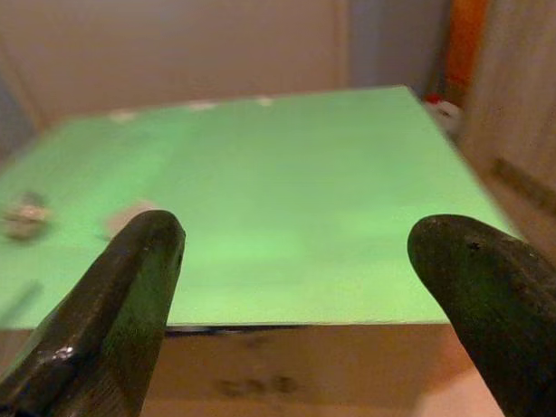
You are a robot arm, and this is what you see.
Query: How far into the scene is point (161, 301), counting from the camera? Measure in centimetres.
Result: roughly 8.4 centimetres
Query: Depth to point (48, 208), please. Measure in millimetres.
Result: roughly 395 millimetres
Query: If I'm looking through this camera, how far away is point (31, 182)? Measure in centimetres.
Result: roughly 45.2 centimetres
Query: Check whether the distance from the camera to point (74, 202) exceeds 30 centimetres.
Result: yes
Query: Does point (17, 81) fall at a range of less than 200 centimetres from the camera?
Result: yes
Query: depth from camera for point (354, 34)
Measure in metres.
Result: roughly 0.958 metres
